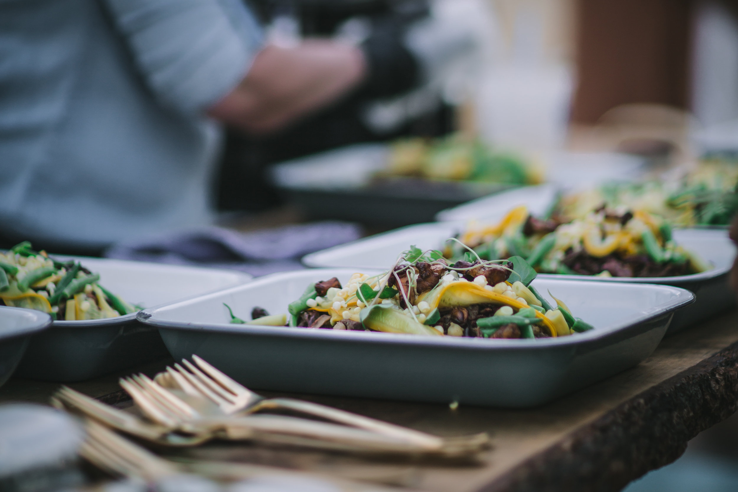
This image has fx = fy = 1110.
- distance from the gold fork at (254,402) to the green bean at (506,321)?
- 130 millimeters
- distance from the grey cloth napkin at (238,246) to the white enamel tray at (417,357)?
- 445 millimeters
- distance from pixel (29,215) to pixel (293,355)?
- 558 millimeters
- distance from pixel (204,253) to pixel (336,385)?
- 430 millimeters
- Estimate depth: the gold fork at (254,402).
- 523 millimeters
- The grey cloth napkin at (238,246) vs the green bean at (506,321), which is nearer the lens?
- The green bean
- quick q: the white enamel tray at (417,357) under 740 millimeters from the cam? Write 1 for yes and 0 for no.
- 1
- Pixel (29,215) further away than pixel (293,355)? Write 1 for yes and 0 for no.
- 1
